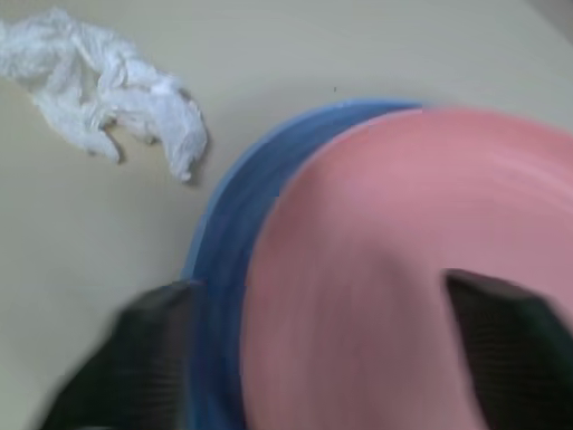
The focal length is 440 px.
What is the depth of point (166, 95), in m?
0.145
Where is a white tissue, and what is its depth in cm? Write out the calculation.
Position in the image: (86, 77)
Edge pixels: (60, 133), (122, 37)
Apparent span = sqrt((122 - 60)^2 + (133 - 37)^2) = 114 px
Real span ≈ 3.8 cm
Distance from the camera = focal length * real span / apparent span = 440 * 3.8 / 114 = 14.7 cm
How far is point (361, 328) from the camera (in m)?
0.130
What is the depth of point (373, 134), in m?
0.151
